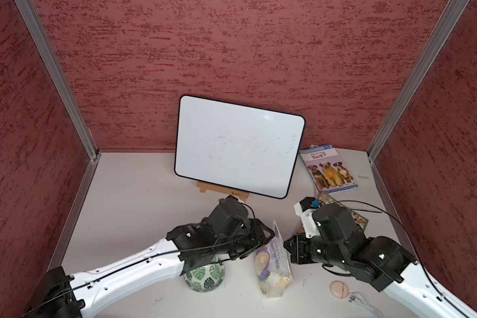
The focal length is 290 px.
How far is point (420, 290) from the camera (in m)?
0.457
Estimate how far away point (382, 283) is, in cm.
48.6
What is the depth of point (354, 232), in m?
0.540
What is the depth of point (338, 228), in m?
0.534
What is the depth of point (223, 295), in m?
0.862
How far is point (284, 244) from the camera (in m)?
0.735
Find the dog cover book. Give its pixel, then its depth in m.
(330, 174), 1.131 m
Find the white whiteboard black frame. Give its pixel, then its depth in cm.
(250, 151), 97.5 cm
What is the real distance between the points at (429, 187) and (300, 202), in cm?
54.1
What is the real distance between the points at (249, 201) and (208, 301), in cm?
38.1
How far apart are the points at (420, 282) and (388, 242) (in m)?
0.075
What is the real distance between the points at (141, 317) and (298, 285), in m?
0.466
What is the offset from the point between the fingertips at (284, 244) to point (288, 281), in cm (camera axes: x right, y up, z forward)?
1.8, -10.8, 3.7
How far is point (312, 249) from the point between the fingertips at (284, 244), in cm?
12.5
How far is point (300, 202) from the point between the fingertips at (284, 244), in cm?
12.6
